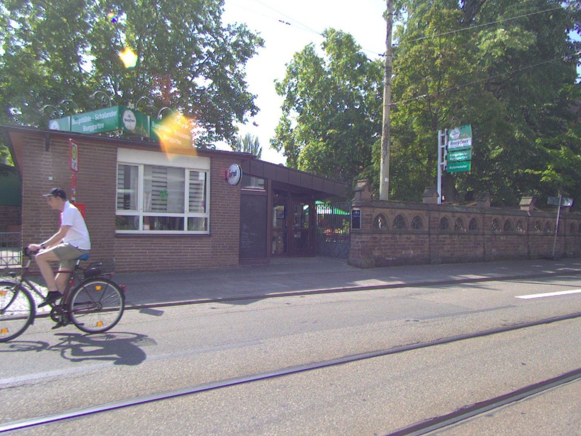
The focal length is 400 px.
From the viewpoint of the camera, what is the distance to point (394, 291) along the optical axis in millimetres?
9589

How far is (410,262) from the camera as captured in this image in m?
14.9

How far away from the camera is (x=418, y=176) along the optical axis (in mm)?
18520

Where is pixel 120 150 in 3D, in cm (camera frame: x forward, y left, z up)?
(1042, 458, 175)

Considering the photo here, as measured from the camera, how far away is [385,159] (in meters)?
15.3

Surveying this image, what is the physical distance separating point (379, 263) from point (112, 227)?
10409 millimetres

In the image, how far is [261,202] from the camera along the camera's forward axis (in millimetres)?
13062

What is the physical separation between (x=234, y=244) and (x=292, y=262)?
7.14 ft

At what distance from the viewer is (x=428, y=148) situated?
1862 centimetres

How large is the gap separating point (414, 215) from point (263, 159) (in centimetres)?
642

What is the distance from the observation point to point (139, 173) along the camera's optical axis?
10.8 metres

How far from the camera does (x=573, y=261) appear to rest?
61.4ft

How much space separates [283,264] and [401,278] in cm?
357

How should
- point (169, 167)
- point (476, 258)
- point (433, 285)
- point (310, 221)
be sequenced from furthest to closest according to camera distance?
point (476, 258) → point (310, 221) → point (169, 167) → point (433, 285)

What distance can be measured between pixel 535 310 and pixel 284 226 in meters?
8.93

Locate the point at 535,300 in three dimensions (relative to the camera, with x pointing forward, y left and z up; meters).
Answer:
(8.71, -5.13, -1.68)

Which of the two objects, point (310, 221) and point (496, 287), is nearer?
point (496, 287)

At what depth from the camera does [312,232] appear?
15.8 meters

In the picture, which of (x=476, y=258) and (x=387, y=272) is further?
(x=476, y=258)

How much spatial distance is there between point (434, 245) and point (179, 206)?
9.79 m

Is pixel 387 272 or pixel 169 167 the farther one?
pixel 387 272

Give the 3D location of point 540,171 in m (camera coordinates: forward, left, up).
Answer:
(31.42, -18.76, 3.32)

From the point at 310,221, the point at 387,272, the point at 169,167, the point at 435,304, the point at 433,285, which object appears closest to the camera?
the point at 435,304
